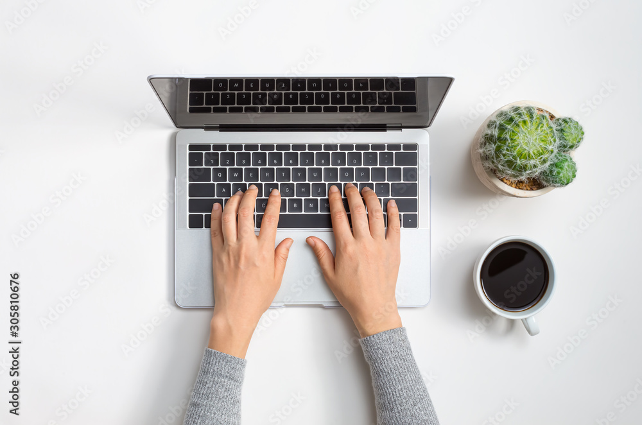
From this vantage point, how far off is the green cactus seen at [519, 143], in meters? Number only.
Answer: 0.449
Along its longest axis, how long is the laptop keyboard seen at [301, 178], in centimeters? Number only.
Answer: 27.2
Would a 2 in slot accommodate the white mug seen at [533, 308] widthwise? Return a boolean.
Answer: false
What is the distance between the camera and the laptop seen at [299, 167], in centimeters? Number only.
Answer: 53.8
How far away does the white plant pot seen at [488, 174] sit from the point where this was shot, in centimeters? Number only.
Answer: 50.1
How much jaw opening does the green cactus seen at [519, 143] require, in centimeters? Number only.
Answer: 8.1
